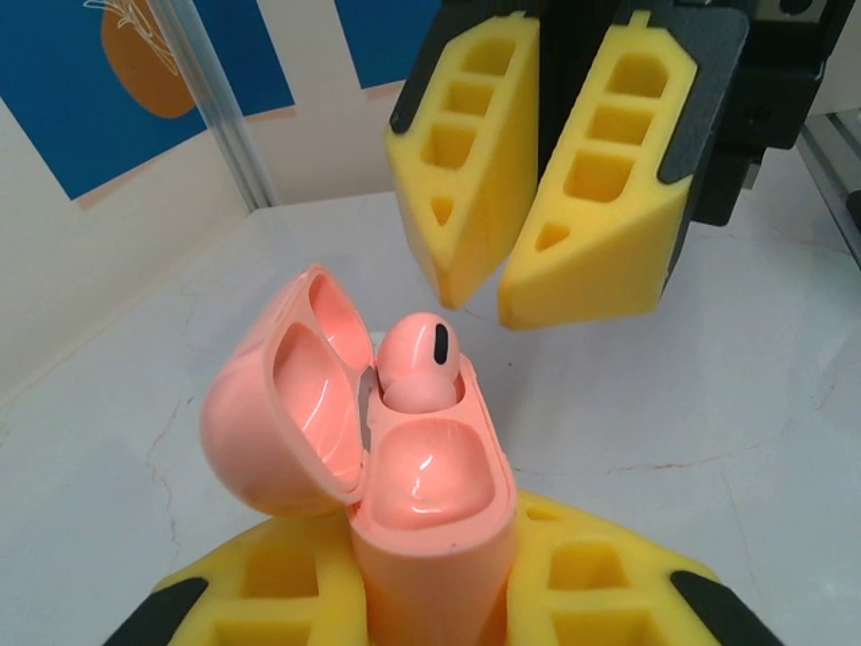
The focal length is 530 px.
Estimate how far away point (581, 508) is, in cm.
26.1
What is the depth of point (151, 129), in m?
0.70
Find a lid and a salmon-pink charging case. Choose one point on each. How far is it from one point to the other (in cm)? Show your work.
Lid: pixel (283, 424), depth: about 6.0 cm
Salmon-pink charging case: pixel (428, 497), depth: about 6.6 cm
Difference in the image plane: about 1.9 cm
Depth difference = 6.6 - 6.0 = 0.6 cm
Straight-line distance = sqrt(difference in the image plane^2 + depth difference^2) = sqrt(1.9^2 + 0.6^2) = 2.0 cm
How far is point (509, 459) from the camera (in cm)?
29.7
